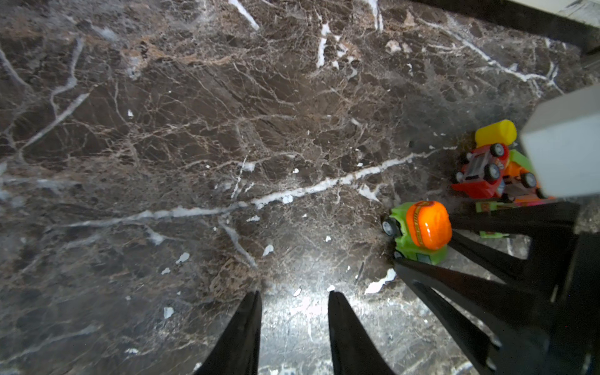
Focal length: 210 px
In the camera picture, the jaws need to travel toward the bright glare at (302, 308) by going down.
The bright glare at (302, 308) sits 15.0 cm from the camera.
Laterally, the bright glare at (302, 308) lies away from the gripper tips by 0.6 cm to the right.
